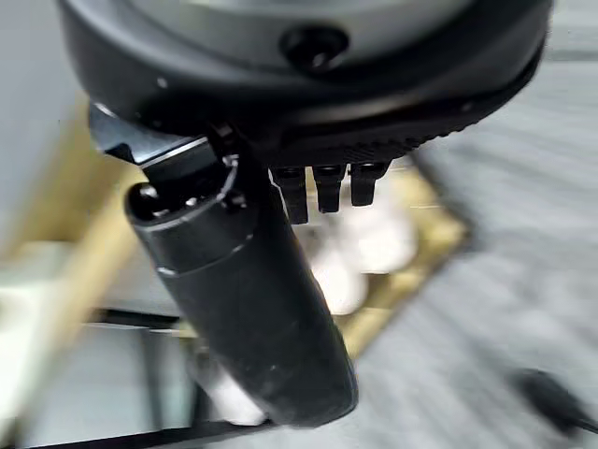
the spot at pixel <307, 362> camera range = 7.8cm
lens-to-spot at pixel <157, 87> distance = 4.6cm
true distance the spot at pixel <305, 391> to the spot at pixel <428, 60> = 8.4cm
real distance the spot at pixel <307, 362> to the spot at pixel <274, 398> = 1.5cm
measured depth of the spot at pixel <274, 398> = 8.0cm
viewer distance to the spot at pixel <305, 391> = 8.2cm
